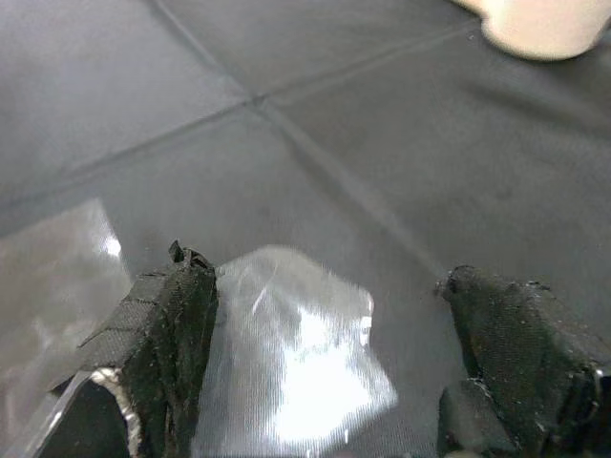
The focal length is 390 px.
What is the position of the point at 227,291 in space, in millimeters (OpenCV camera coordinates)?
(-24, 19, 120)

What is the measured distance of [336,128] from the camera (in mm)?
179

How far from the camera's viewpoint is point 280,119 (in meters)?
0.18

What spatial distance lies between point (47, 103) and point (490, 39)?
0.796 feet

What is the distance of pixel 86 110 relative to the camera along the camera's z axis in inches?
7.57

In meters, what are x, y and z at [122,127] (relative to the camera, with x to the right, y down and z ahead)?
(-0.087, -0.048, 0.183)

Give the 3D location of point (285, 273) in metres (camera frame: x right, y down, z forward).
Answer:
(-0.007, 0.015, 0.126)

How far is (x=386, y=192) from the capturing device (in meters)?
0.15

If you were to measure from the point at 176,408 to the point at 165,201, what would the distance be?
0.319 feet

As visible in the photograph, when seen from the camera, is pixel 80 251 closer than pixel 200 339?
No

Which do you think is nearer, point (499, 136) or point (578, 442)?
point (578, 442)

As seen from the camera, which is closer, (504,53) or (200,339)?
(200,339)

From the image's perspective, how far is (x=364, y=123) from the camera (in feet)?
0.59

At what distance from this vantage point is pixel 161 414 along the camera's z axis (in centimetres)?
6.8

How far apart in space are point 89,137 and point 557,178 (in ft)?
0.67

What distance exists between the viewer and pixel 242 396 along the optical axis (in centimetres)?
9.7

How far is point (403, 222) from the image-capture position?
5.57 inches

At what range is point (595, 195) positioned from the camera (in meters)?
0.15

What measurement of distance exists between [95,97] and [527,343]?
214 millimetres

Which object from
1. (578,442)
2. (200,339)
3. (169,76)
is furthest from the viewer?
(169,76)

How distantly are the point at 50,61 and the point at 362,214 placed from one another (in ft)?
0.66

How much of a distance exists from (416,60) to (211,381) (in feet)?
0.63

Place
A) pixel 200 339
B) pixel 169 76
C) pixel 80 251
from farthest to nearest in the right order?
pixel 169 76 > pixel 80 251 > pixel 200 339
